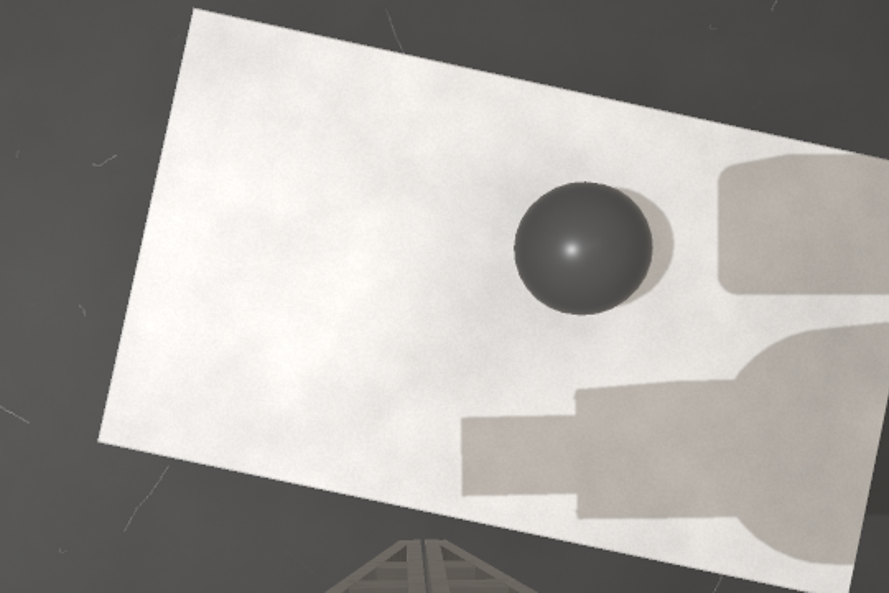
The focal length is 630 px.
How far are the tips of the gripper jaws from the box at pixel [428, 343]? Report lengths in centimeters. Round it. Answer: roughly 8 cm
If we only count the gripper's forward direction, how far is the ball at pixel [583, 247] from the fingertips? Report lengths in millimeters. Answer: 34 mm ahead.
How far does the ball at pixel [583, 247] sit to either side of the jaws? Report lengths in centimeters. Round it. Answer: 4 cm right.
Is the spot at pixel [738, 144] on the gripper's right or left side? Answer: Right, as far as I can tell.
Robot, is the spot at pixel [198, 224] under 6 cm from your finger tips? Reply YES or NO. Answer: NO.
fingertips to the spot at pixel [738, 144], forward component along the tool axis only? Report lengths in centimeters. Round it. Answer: Around 7 cm forward.
